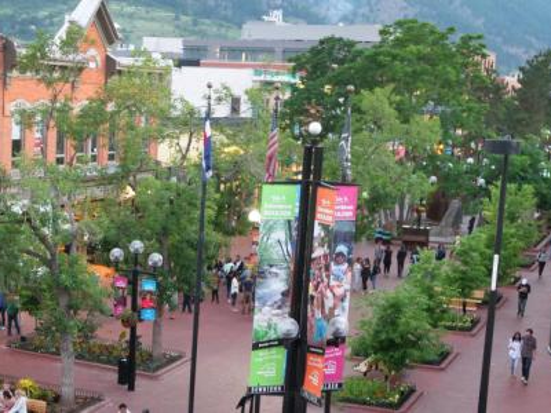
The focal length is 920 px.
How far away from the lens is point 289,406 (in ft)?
41.0

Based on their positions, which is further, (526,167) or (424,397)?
(526,167)

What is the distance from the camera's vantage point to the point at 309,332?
41.4ft

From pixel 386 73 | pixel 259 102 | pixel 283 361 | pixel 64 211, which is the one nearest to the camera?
pixel 283 361

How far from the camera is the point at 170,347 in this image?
29.1m

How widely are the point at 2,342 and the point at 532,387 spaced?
16.0 meters

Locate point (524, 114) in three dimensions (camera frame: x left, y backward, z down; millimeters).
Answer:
(-21278, -78968, -7839)

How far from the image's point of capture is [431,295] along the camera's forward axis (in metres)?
27.3

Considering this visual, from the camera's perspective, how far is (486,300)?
3724 cm

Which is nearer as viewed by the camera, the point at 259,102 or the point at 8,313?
the point at 8,313

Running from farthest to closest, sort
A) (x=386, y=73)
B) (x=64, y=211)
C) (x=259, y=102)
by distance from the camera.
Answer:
1. (x=386, y=73)
2. (x=259, y=102)
3. (x=64, y=211)

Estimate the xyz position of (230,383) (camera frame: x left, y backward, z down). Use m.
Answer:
(1.22, -25.29, 4.84)

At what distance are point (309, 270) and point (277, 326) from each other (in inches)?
34.5

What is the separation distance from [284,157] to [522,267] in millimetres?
13714

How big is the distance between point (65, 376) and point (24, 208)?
440cm

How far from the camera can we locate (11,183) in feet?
75.6

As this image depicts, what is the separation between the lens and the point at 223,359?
27601 mm

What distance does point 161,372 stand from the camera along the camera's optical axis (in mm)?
26218

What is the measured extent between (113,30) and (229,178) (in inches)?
477

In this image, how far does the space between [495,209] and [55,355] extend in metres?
20.4

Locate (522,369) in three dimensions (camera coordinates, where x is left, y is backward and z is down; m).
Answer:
(-7.05, -26.30, 4.65)

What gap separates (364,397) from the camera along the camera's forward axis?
23959 mm

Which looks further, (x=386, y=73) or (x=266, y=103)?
(x=386, y=73)
